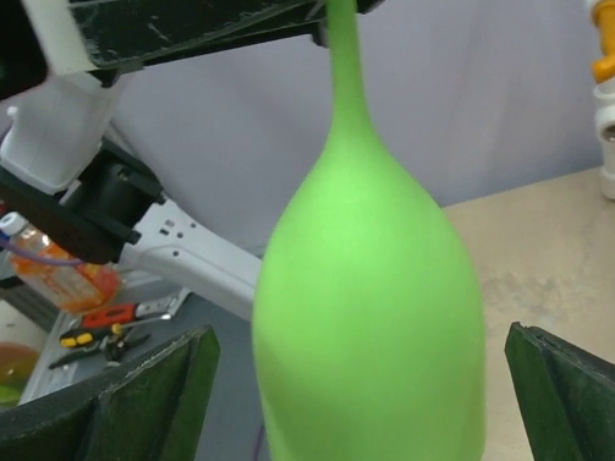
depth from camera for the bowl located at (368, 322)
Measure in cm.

Roughly 14.0 centimeters from the viewpoint.

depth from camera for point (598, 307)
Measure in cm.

Roughly 57.9 centimeters from the viewpoint.

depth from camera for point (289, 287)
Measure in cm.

Roughly 14.9 centimeters from the viewpoint.

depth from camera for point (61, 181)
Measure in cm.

Roughly 45.4 centimeters from the viewpoint.

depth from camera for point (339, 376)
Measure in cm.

Roughly 14.4 centimeters from the viewpoint.

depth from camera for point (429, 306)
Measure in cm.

Roughly 14.4 centimeters from the viewpoint.

